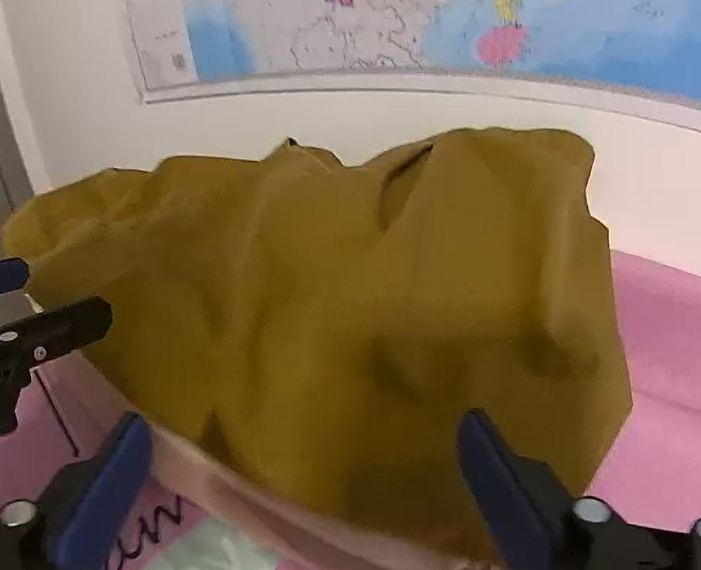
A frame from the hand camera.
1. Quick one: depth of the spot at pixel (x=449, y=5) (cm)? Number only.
26.8
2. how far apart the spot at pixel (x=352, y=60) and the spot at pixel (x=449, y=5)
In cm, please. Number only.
9.7
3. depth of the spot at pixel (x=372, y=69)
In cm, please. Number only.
33.3
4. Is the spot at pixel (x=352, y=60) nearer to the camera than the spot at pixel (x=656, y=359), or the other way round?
spot at pixel (x=656, y=359)
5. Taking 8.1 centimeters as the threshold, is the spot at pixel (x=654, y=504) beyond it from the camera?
Yes
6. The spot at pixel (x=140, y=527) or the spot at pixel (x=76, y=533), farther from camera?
spot at pixel (x=140, y=527)
